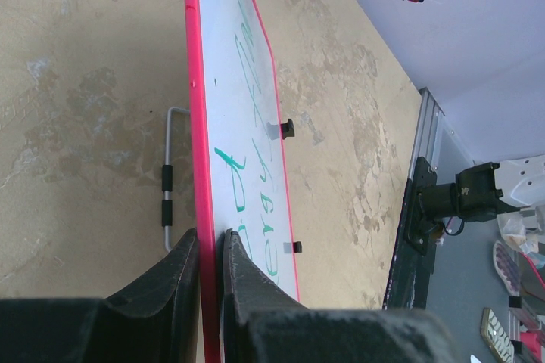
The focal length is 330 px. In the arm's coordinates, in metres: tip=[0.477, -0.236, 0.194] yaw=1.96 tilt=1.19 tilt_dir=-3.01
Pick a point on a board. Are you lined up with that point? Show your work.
Board: pixel (238, 143)
Going straight down, the gripper lands at: (114, 255)
Offset right in the image ≈ 0.025 m
Offset up in the image ≈ 0.058 m
Image right, in the arm's axes = (cos(yaw), sin(yaw)) = (cos(1.96), sin(1.96)) = (-0.379, 0.925)
Image up, in the arm's axes = (-sin(yaw), cos(yaw)) = (-0.925, -0.379)
Move = offset right × image right + offset up × image up = 0.025 × (-0.379, 0.925) + 0.058 × (-0.925, -0.379) = (-0.063, 0.001) m
Goal = tip + move = (0.477, -0.236) + (-0.063, 0.001) = (0.414, -0.235) m
Length of the move = √((-0.063)² + 0.001²) = 0.063 m
Lined up (within 0.02 m)? 0.063 ≥ 0.02, so no
